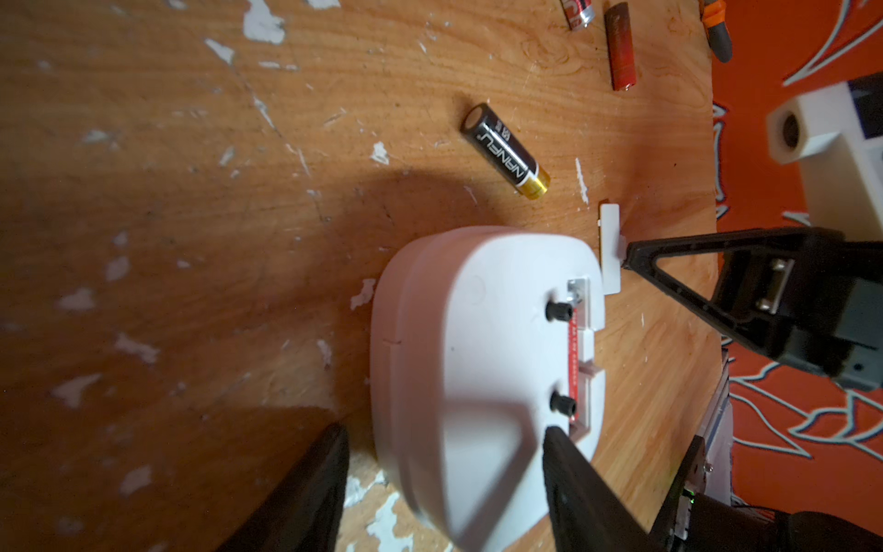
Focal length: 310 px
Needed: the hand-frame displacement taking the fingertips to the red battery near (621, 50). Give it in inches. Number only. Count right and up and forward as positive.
(4.6, 4.6, 7.3)
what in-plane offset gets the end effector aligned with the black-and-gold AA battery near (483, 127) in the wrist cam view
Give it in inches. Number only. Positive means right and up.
(0.6, 3.1)
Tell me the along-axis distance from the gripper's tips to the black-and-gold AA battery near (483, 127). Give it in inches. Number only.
2.7
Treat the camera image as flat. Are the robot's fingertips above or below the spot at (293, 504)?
above
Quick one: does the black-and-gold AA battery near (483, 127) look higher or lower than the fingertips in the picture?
higher
